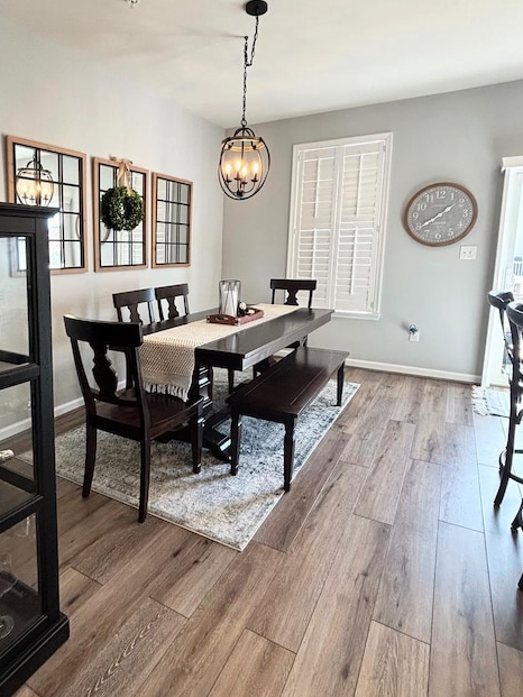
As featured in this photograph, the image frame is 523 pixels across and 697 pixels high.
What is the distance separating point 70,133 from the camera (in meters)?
3.02

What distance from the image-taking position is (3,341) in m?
1.23

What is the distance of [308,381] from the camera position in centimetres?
284

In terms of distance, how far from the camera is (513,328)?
2.07 meters

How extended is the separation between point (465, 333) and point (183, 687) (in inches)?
155

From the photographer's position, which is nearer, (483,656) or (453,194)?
(483,656)

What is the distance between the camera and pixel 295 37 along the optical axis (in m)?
2.81

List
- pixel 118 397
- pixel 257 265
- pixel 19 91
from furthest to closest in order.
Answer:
pixel 257 265
pixel 19 91
pixel 118 397

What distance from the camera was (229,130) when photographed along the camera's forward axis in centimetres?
501

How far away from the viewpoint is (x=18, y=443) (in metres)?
1.29

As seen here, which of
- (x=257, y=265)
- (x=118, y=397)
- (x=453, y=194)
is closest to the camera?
(x=118, y=397)

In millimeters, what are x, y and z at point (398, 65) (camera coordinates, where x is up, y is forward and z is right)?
(2302, 3313, 1110)

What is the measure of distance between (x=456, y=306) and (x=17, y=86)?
4.20m

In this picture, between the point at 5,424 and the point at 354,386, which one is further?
the point at 354,386

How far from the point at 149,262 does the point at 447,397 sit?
310 cm

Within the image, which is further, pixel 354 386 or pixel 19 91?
pixel 354 386

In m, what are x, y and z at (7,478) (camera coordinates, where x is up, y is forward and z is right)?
(-0.41, 1.29, -0.80)

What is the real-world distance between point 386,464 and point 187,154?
3668mm

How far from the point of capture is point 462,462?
9.05 ft

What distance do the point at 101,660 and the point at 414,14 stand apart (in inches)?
143

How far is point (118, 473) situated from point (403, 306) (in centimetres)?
336

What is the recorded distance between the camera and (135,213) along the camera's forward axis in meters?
3.56

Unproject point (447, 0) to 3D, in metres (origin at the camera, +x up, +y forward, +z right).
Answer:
(2.08, 2.43, 1.10)
